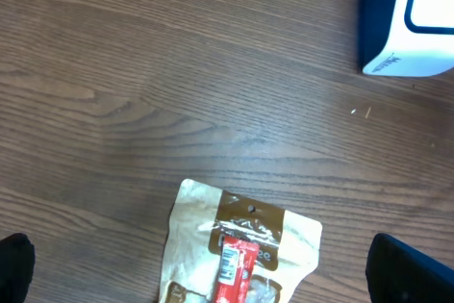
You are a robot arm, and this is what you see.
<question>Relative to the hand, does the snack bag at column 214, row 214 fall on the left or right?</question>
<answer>right</answer>
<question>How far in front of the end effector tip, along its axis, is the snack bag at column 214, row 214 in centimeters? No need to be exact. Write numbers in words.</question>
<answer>eighteen centimetres</answer>
